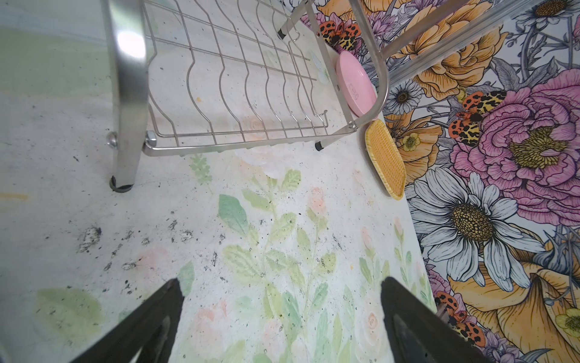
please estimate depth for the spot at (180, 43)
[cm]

Relative to the camera, the spot at (180, 43) sits at a depth of 25.4 cm.

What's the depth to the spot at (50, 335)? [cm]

Relative to the camera, the spot at (50, 335) sits at a depth of 13.1 cm.

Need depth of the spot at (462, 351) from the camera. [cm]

From the viewpoint of this photo, the spot at (462, 351) is 5.8 cm away.

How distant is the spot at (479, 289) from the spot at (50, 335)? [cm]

The segment joining the spot at (50, 335) and the spot at (479, 289) has a length of 84.5 cm.

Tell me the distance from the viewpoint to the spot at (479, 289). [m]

Relative to the camera, the spot at (479, 289) sits at a depth of 0.565 m.

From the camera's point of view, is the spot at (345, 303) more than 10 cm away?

Yes.

